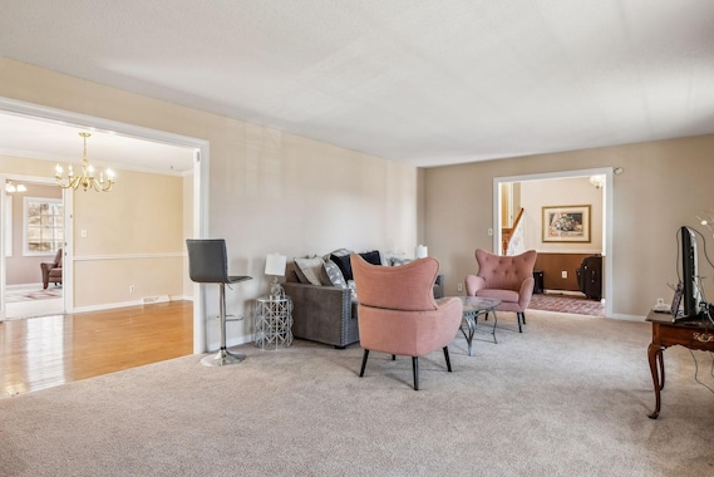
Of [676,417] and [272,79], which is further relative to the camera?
[272,79]

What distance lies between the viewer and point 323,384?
123 inches

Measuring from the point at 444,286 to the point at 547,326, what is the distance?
2.30m

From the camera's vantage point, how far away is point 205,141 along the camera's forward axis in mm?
4185

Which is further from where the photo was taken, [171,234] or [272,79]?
[171,234]

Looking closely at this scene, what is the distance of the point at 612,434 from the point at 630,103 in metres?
3.06

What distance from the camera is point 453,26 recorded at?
8.05 ft

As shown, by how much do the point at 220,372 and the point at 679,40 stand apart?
4.09 m

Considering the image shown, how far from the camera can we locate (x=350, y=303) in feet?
13.7

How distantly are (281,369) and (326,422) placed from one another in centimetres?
115

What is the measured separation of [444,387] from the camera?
3.02 meters

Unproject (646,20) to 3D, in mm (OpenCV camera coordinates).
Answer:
(1681, -1261, 2359)

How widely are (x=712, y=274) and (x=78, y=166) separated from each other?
9.00 metres

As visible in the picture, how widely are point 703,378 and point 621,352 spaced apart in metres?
0.78

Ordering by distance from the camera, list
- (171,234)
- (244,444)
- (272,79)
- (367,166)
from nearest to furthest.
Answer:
(244,444), (272,79), (367,166), (171,234)

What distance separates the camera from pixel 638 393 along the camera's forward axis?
111 inches

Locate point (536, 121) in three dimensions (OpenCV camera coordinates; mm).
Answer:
(1937, -1263, 4404)

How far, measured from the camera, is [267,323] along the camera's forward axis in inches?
173

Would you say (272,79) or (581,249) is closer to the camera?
(272,79)

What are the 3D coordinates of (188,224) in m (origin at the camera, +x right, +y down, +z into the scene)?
(-3.22, -0.27, 8.00)

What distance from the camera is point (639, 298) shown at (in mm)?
5316

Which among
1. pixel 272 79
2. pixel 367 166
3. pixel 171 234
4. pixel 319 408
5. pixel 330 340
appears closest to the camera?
pixel 319 408

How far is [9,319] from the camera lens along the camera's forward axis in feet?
18.8
